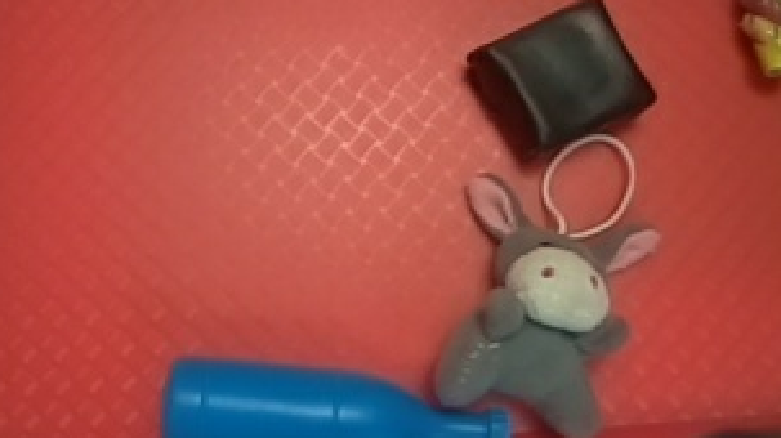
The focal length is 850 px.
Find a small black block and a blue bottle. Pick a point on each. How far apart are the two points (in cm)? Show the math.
Small black block: at (558, 70), depth ≈ 28.2 cm
Blue bottle: at (308, 418), depth ≈ 26.9 cm
Gap in the image plane ≈ 14.0 cm
Depth gap = 28.2 - 26.9 = 1.3 cm
Total distance = √(gap in the image plane² + depth gap²) = √(14.0² + 1.3²) = 14.1 cm
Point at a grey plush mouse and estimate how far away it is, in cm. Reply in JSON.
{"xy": [542, 320], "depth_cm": 26.5}
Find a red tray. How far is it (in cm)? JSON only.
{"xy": [88, 45], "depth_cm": 30.1}
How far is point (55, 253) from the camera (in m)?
0.294
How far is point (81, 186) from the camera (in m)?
0.296
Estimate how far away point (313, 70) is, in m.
0.301
